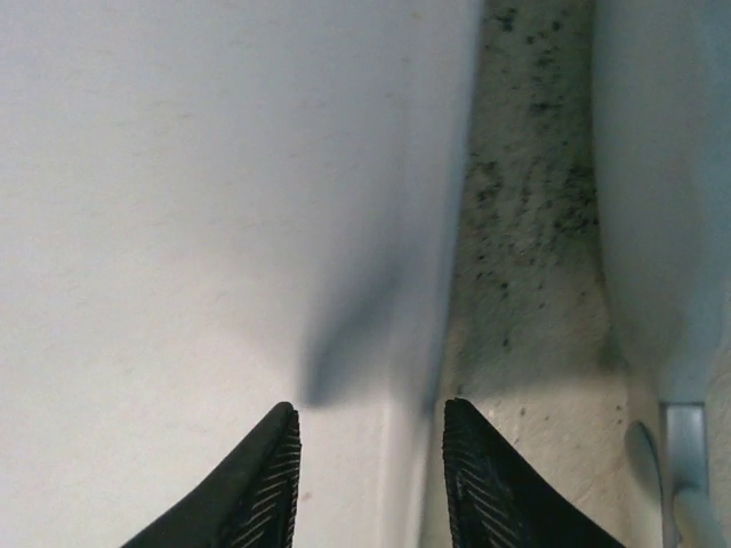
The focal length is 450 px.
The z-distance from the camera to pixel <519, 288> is 9.2 centimetres.
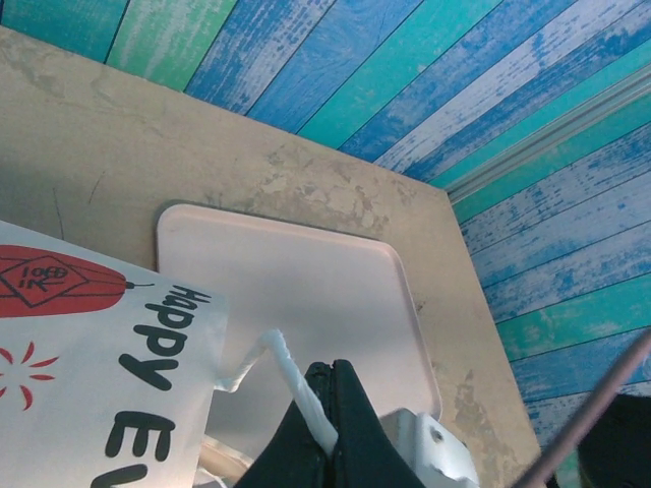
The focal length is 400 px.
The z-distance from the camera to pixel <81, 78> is 40.7 centimetres.
